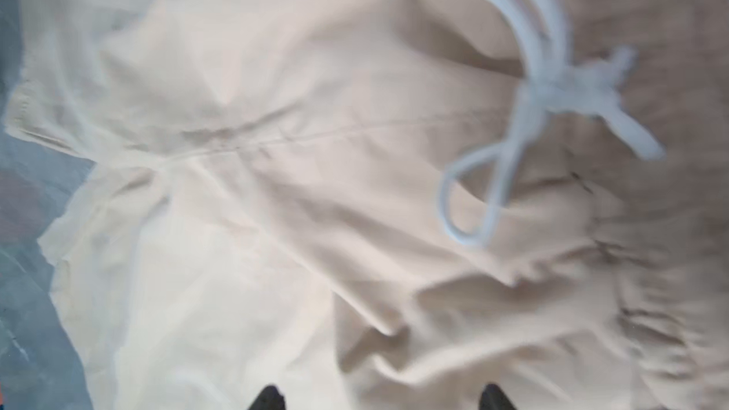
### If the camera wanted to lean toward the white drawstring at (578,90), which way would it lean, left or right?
Right

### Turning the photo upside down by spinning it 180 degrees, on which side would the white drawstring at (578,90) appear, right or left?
Left

